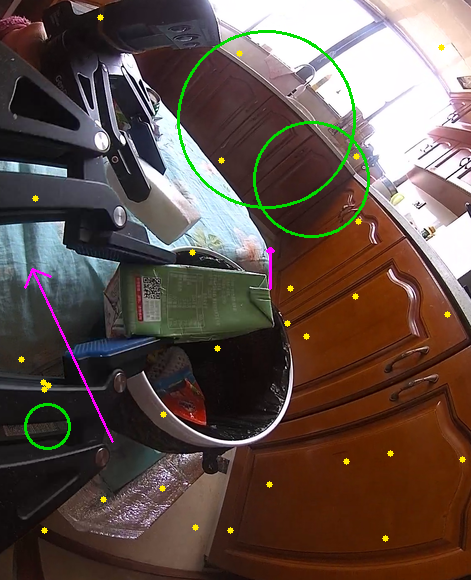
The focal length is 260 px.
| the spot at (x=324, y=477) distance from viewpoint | 408mm. |
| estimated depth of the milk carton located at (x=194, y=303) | 122mm. |
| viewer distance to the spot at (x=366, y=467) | 358mm. |
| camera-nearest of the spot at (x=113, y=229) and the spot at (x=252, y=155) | The spot at (x=113, y=229). |
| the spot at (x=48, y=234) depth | 179mm. |
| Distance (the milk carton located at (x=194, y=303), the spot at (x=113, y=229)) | 57mm. |
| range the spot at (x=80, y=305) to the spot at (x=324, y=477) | 547mm. |
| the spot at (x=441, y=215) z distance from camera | 1271mm. |
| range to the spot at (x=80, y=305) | 197mm. |
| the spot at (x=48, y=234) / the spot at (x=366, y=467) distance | 606mm. |
